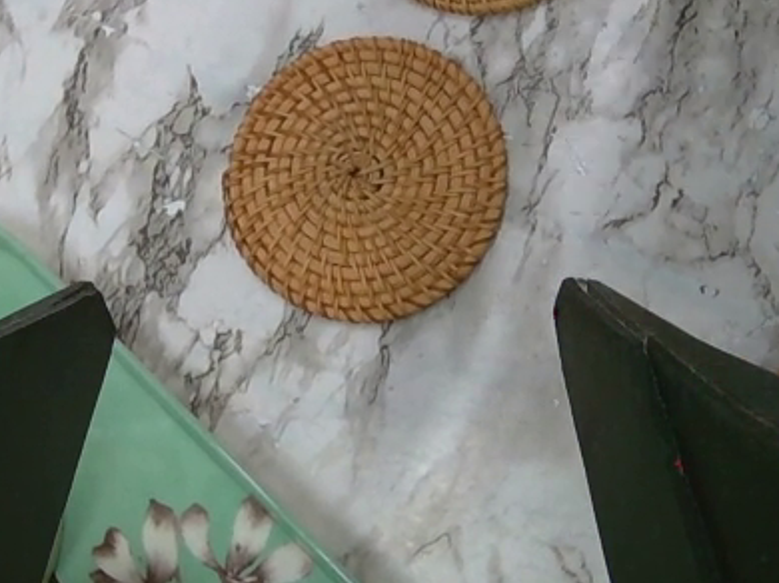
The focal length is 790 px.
the woven coaster seen at x=368, y=170 width, estimated - 11 centimeters
